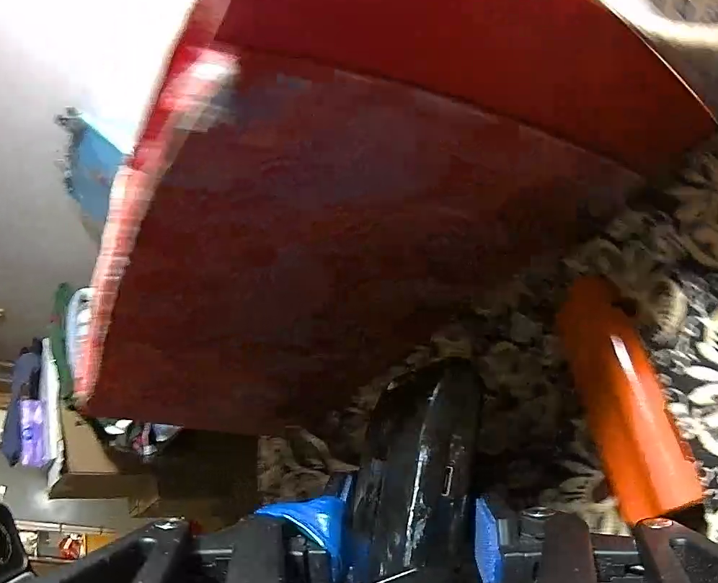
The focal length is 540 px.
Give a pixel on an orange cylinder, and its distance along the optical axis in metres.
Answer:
[623,405], 0.119 metres

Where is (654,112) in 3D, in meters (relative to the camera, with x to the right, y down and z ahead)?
(0.074, -0.048, 0.118)

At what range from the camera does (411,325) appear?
20.6 centimetres

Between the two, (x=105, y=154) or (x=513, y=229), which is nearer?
(x=513, y=229)

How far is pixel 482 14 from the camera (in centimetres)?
9.7

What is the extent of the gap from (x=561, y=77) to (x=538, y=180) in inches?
1.37

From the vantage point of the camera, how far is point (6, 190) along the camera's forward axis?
37.44 inches

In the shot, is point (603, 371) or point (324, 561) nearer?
point (324, 561)

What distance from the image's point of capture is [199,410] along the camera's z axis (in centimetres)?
26.4

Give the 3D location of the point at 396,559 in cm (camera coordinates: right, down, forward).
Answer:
(0.7, 5.7, 10.4)

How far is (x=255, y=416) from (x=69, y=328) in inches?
23.93

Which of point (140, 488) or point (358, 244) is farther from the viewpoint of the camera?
point (140, 488)

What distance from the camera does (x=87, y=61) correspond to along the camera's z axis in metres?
0.708

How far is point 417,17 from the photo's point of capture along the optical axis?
9.8 centimetres

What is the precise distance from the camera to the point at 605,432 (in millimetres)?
123

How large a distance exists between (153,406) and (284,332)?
10.1 centimetres

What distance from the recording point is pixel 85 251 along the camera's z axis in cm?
118.1

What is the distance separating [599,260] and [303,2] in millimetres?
110
